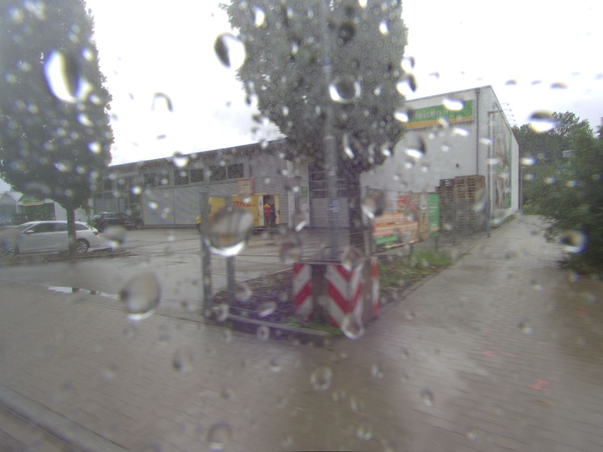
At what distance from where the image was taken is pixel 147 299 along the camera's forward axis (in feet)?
22.4

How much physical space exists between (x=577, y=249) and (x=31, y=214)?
180 feet

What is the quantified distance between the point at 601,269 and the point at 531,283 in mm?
1797

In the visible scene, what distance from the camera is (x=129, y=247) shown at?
2077 centimetres

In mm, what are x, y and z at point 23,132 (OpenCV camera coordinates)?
(-9742, -3170, 13671)

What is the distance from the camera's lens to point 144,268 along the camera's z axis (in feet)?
37.4

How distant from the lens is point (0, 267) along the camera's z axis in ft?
41.1

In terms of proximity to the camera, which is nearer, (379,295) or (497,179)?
(379,295)

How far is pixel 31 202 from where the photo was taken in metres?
46.7

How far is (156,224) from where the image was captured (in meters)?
40.0

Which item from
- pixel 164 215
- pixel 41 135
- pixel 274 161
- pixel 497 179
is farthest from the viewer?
pixel 164 215

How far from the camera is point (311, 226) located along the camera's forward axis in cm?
2892

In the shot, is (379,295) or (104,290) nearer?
(379,295)

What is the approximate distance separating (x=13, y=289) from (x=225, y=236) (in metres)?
5.86

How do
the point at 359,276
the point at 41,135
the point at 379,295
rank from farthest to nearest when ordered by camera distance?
1. the point at 41,135
2. the point at 379,295
3. the point at 359,276

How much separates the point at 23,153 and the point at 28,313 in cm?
1033

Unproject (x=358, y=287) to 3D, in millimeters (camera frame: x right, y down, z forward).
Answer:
(708, 718, 4466)

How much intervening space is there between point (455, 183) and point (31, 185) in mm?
19012

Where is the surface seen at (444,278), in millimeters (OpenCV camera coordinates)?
(2860, 1003, 7230)

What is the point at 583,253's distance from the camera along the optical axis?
22.5 feet

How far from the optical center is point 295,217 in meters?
29.7

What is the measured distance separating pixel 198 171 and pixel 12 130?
26.5m

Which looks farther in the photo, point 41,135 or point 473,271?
point 41,135
